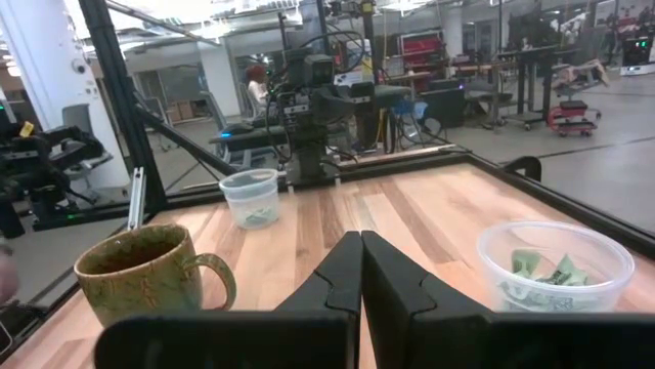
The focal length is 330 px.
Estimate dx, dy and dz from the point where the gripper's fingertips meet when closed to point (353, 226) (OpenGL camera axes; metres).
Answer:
(0.030, -0.048, -0.444)

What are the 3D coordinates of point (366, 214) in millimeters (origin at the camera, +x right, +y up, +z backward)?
(66, -51, -585)

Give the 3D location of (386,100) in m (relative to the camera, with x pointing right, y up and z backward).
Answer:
(0.217, 0.320, -1.258)

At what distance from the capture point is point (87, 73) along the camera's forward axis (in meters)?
3.282

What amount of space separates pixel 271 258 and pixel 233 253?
0.233ft

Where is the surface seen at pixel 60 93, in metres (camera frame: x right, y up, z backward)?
(-2.611, 0.893, -3.201)

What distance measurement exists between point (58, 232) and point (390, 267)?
2.974 ft

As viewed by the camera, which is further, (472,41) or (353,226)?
(472,41)

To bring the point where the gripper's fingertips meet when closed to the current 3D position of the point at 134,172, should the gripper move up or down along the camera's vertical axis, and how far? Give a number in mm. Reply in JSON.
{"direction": "up", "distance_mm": 46}

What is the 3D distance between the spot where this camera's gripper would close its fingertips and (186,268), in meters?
0.257

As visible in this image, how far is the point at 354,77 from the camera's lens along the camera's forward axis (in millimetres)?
1344

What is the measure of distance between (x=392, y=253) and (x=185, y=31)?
490.0 centimetres

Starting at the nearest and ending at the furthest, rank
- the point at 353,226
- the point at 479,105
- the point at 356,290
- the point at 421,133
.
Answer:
the point at 356,290, the point at 353,226, the point at 421,133, the point at 479,105

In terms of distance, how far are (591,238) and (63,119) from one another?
4004mm

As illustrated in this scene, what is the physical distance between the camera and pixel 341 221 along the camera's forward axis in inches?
22.53

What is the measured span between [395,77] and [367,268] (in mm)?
4818

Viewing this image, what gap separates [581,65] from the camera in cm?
418.3

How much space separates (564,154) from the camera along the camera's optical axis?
316.5 cm

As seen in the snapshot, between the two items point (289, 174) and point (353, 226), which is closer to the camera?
point (353, 226)

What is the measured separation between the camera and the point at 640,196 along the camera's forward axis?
221.0 centimetres

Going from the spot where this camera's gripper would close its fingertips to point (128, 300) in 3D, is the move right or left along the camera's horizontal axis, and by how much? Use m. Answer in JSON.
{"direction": "left", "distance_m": 0.187}

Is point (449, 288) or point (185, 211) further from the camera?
point (185, 211)

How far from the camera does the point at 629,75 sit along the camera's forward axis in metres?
4.592

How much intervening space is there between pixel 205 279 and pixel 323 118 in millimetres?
320

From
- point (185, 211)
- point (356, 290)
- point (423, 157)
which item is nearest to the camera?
point (356, 290)

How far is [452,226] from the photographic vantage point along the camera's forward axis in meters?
0.502

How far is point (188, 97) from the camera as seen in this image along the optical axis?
4387mm
